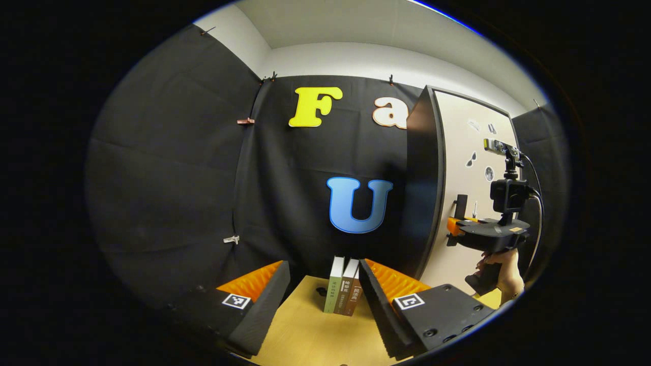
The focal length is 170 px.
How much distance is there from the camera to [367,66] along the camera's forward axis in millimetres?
833

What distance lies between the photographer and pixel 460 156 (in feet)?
1.038

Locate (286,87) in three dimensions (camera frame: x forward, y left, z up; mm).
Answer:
(826, 238, 693)

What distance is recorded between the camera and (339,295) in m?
0.480

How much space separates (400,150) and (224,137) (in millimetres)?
905

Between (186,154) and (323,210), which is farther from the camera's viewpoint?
(323,210)

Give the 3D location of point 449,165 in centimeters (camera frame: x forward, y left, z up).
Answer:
(32.9, -32.5, 5.9)

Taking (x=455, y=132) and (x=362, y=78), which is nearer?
(x=455, y=132)

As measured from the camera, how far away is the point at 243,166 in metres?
0.782

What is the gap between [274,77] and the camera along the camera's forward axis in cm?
81.7

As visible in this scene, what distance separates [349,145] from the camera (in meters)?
0.823

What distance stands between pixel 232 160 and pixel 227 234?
406 millimetres

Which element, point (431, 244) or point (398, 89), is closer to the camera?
point (431, 244)

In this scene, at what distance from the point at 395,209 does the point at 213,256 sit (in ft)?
3.126

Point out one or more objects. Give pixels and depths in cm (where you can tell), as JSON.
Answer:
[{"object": "handle", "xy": [461, 202], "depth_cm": 28.1}, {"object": "wooden table", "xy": [305, 338]}]

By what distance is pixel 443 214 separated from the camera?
33.2 centimetres

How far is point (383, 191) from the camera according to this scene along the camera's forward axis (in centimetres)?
81.9

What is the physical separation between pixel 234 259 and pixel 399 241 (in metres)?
0.831
